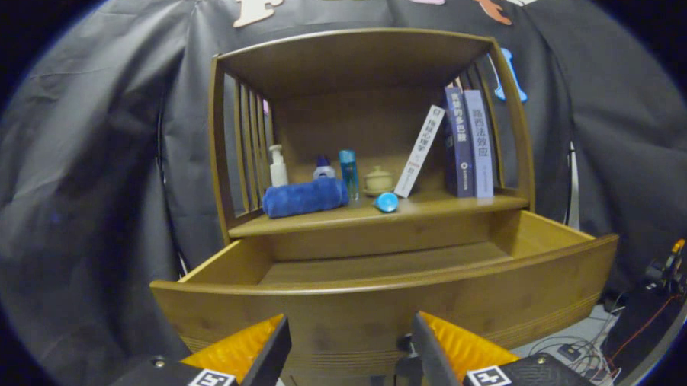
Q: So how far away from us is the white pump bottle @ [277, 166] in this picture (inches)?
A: 24.9 in.
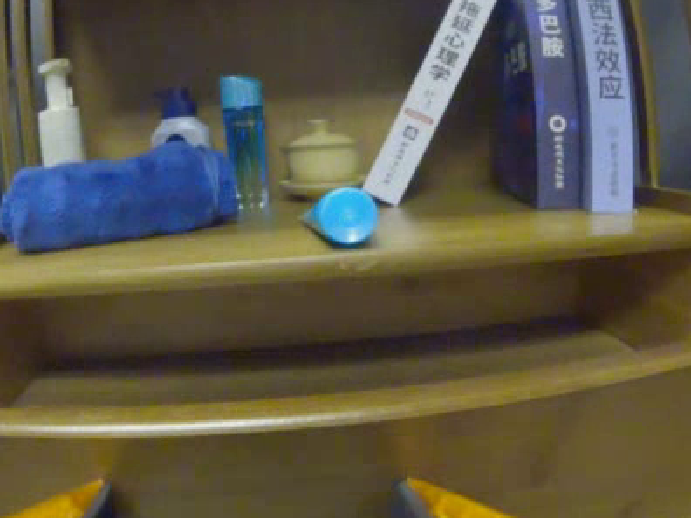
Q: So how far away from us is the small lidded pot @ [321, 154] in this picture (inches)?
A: 20.2 in.
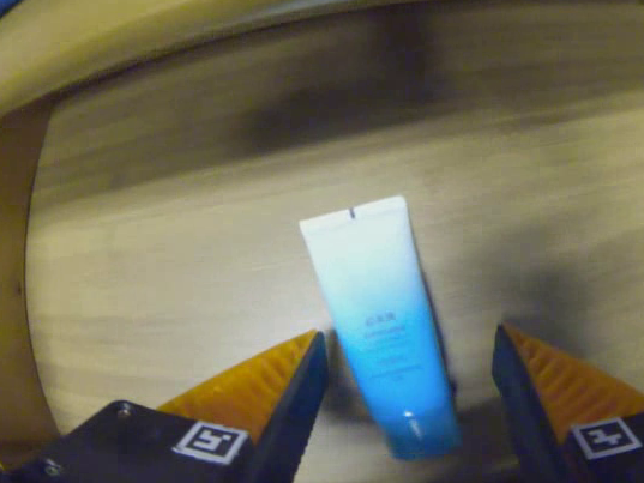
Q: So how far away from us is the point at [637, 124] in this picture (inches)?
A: 6.0 in.
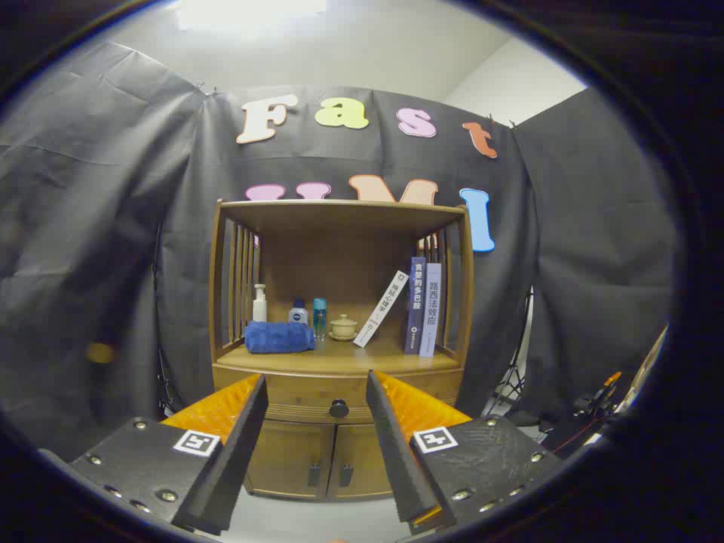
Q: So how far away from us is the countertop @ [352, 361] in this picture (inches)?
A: 20.3 in.
